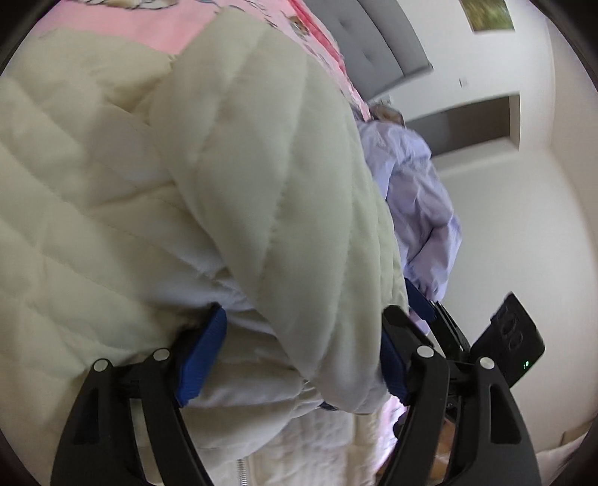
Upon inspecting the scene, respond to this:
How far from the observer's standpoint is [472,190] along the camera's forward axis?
1.994 meters

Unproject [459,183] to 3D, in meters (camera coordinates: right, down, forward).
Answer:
(1.936, -0.802, 2.137)

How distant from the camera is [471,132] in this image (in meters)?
2.049

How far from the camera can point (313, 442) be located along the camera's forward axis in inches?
9.63

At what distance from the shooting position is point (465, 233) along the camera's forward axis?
1.941 metres

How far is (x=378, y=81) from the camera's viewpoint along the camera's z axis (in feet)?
4.112

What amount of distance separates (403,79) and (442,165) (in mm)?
1484

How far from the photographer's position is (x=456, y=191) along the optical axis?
7.010 ft

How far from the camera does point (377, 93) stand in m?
1.342

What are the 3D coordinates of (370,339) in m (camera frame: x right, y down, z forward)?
(0.031, 0.036, 0.086)

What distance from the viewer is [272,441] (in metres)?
0.194

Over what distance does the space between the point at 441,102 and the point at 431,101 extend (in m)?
0.116

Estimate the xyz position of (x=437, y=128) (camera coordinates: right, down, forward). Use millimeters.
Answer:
(1709, -1494, 2106)

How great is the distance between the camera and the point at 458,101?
137.3 centimetres
